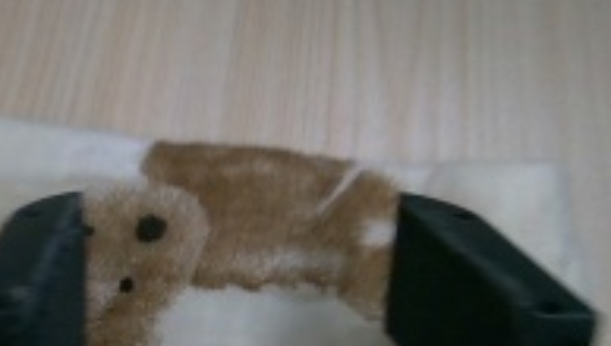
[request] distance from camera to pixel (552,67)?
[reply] about 17.6 cm
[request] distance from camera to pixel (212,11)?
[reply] about 16.0 cm
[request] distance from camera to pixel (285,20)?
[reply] about 16.4 cm
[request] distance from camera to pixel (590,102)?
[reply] about 17.3 cm
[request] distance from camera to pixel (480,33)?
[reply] about 17.6 cm
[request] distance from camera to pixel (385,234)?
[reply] about 12.2 cm
